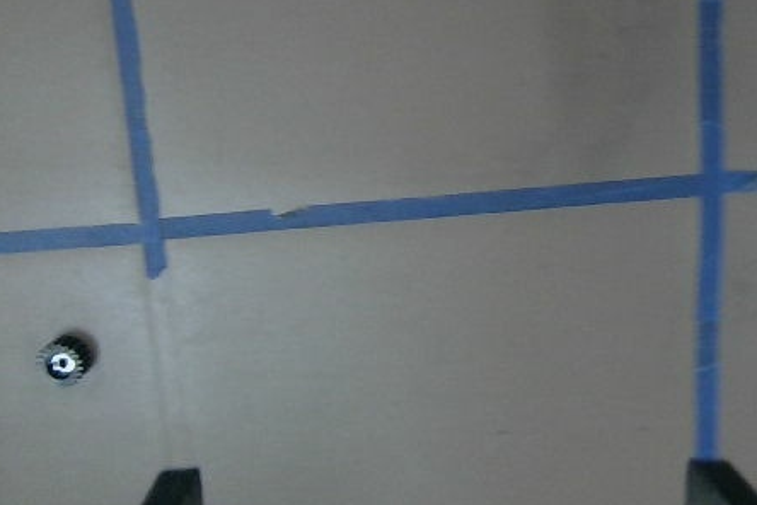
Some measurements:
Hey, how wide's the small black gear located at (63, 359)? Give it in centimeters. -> 2.3 centimeters
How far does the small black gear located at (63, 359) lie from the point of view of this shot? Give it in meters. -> 0.366 meters
